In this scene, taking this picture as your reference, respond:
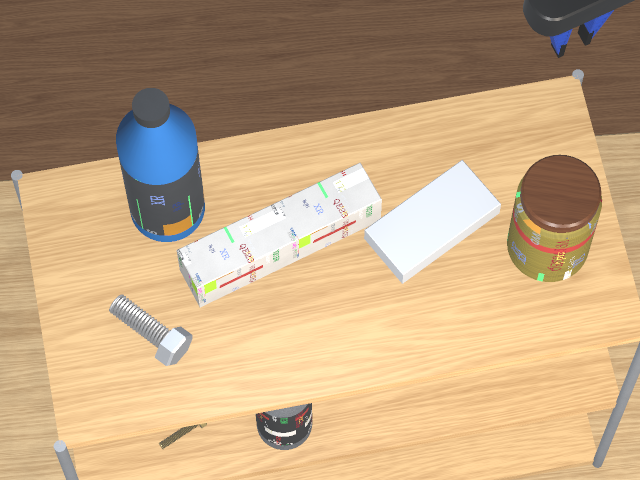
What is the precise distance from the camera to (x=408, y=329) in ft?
6.255

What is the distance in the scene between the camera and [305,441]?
206.3 cm

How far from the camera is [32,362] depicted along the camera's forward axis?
2.305m

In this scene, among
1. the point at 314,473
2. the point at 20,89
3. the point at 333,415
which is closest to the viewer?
the point at 333,415

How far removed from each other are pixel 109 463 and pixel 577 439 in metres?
0.507

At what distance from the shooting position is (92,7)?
10.344ft

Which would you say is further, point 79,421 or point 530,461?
point 530,461

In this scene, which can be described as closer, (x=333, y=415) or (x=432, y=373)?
(x=432, y=373)

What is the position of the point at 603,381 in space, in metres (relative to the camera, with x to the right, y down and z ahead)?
(0.271, 0.135, 2.085)

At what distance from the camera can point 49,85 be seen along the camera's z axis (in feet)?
10.186

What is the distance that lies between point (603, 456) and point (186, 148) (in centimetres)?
65.0

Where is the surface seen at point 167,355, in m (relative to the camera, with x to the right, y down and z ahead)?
(-0.131, 0.099, 1.870)

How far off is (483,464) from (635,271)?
27.7 centimetres

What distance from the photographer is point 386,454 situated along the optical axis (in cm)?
225.3

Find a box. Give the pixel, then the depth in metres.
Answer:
[279,234], 1.889 metres

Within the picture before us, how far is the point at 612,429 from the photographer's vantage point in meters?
2.139

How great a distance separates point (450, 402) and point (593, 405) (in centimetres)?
13.6

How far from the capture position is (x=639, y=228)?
2.362m
